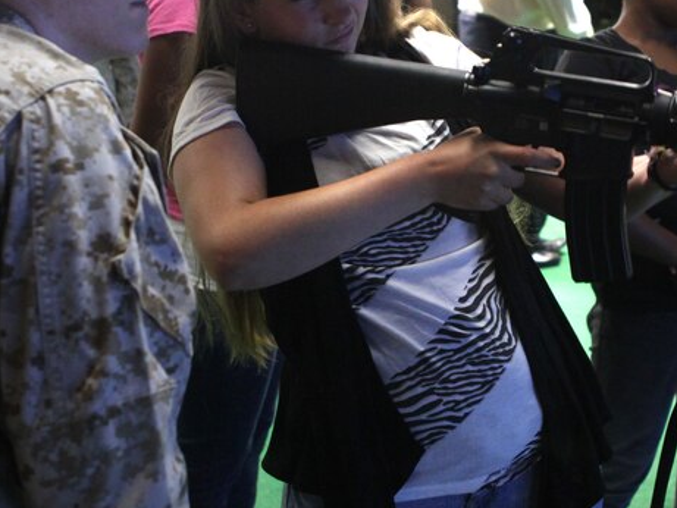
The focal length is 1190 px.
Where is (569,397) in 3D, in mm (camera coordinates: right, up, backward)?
(267, -166, -1359)

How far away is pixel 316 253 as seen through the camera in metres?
1.22

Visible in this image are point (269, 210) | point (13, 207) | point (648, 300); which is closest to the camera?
point (13, 207)

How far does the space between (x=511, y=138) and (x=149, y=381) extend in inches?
21.1

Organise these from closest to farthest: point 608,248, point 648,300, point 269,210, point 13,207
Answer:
point 13,207, point 269,210, point 608,248, point 648,300

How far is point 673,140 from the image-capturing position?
1.41 m

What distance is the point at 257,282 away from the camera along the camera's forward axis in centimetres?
124

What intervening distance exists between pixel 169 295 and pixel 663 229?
47.0 inches

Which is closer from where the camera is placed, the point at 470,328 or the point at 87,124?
the point at 87,124

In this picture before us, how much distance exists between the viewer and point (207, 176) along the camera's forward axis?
1276mm

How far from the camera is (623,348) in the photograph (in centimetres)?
211

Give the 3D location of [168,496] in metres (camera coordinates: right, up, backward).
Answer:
(-0.14, -0.20, -0.97)

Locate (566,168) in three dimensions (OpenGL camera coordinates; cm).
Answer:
(27, 10, -137)

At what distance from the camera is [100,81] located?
99 centimetres

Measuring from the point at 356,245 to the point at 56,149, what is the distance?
1.33 feet

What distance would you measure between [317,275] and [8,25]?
1.41 ft

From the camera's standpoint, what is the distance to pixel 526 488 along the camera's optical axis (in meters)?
1.35

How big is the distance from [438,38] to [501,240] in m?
0.28

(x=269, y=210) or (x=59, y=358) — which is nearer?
(x=59, y=358)

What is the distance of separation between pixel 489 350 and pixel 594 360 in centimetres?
102

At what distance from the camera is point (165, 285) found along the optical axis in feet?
3.19

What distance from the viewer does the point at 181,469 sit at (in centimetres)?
102

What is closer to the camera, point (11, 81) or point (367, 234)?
point (11, 81)
